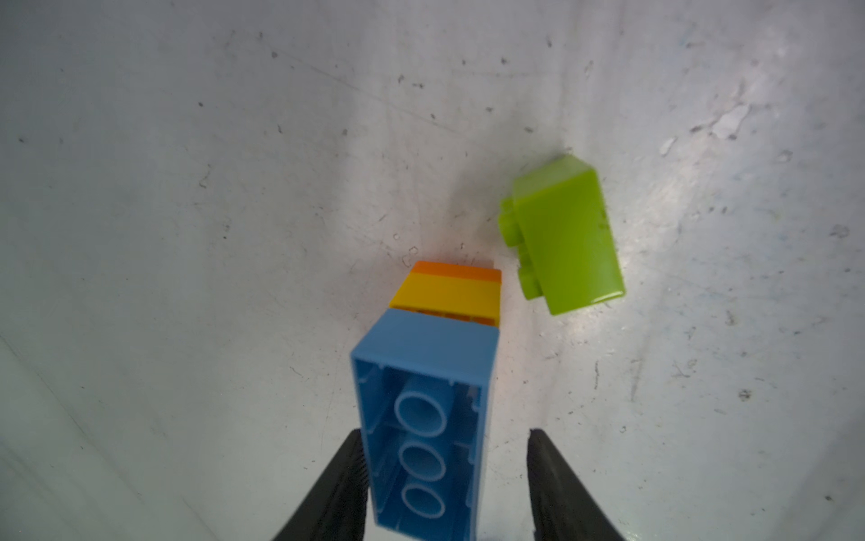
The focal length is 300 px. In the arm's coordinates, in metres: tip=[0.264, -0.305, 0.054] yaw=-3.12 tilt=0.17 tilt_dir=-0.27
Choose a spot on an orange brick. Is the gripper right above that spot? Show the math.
Orange brick: at (456, 271)
Where the gripper would land: (448, 443)
Offset right in the picture ≈ -0.002 m
Offset up in the picture ≈ 0.042 m
Picture right, in the arm's axes = (cos(yaw), sin(yaw)) = (cos(-3.12), sin(-3.12)) = (-1.000, -0.022)
Picture up, in the arm's axes = (-sin(yaw), cos(yaw)) = (0.022, -1.000)
Move = offset right * picture right + offset up * picture up = -0.002 * (-1.000, -0.022) + 0.042 * (0.022, -1.000) = (0.003, -0.042) m
Target = tip + move = (0.264, -0.305) + (0.003, -0.042) = (0.267, -0.347) m
Length of the move = sqrt(0.003^2 + (-0.042)^2) = 0.042 m
Lined up (within 0.02 m)? 0.042 >= 0.02, so no
